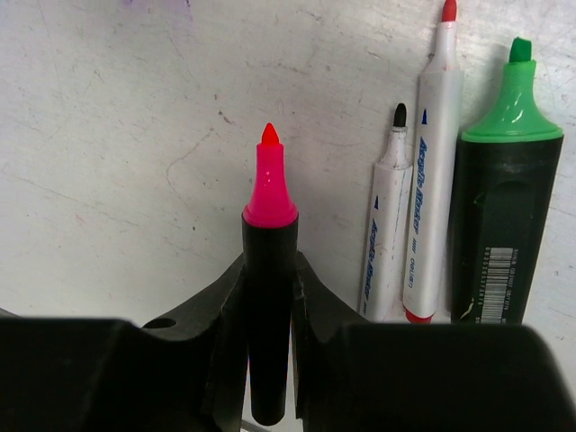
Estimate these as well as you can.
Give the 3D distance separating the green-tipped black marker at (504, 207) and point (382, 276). ~4.7 centimetres
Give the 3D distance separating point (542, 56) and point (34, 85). ~19.0 centimetres
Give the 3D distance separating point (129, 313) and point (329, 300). ~13.6 centimetres
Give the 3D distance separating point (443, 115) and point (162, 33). ~10.3 centimetres
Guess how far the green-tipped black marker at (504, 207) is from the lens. ~10.8 centimetres
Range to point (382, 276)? ~13.3 centimetres
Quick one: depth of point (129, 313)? ~18.6 centimetres
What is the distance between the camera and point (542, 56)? ~10.4 centimetres
